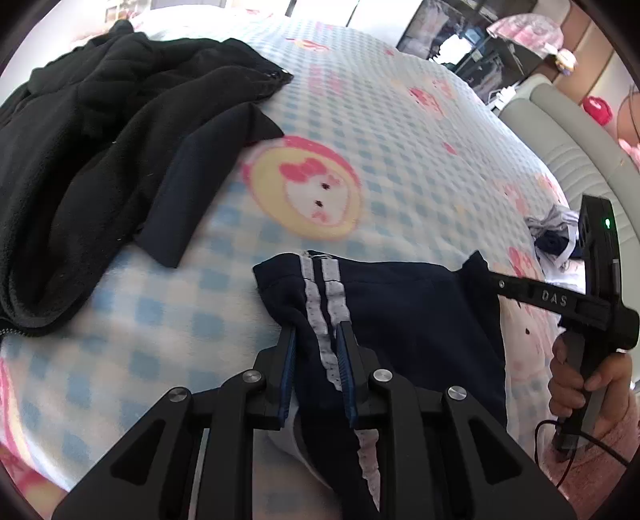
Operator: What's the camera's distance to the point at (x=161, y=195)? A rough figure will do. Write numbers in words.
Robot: Eleven centimetres
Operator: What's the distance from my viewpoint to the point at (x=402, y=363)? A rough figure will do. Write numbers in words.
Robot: Thirteen centimetres
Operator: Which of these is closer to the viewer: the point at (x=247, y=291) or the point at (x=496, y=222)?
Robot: The point at (x=247, y=291)
